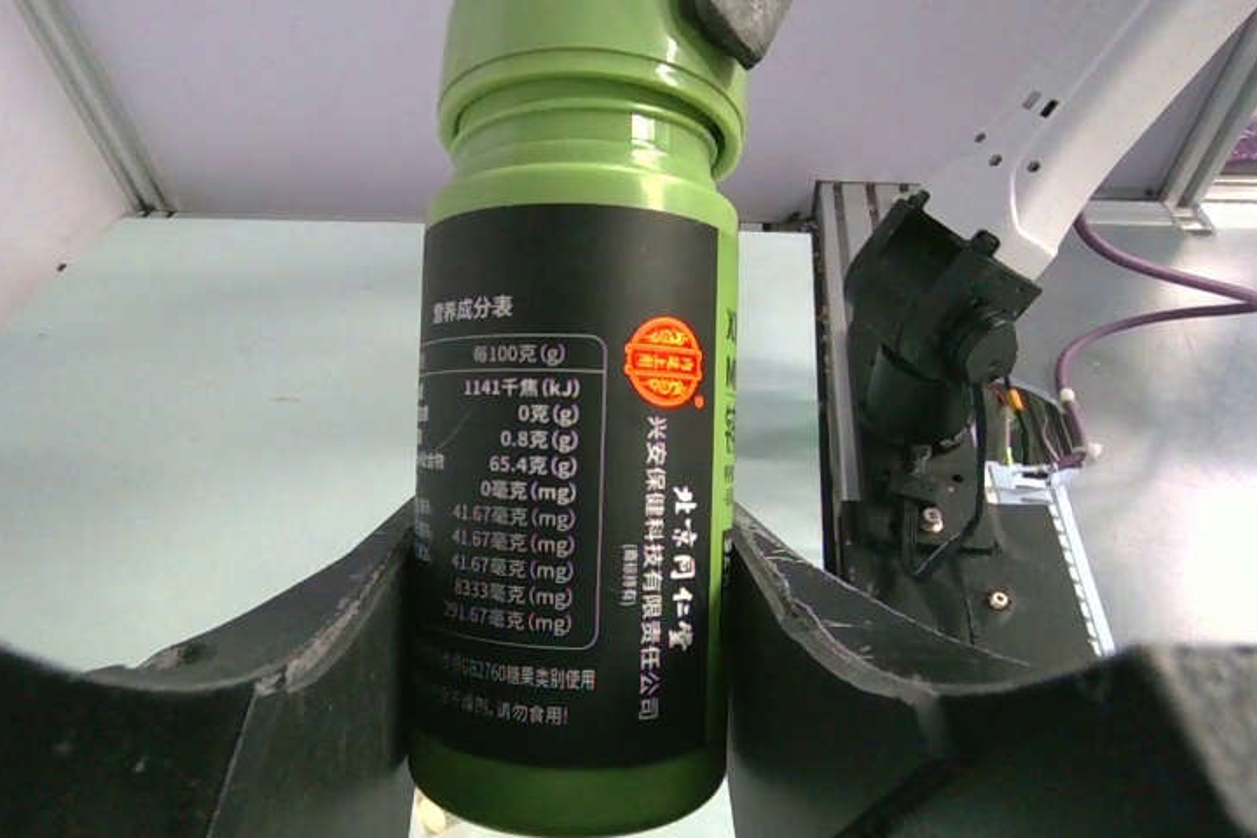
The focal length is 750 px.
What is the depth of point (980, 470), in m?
0.450
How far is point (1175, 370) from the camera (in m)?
0.511
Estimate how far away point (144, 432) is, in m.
0.555
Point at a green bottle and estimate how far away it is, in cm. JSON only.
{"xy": [580, 243], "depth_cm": 9.7}
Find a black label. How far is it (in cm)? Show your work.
Location: (564, 505)
Endpoints: (557, 765), (584, 205)
Span in pixels = √((584 - 557)² + (765 - 205)²) = 561 px
True span ≈ 7.2 cm
Distance from the camera = focal length · true span / span in pixels = 750 · 7.2 / 561 = 9.6 cm
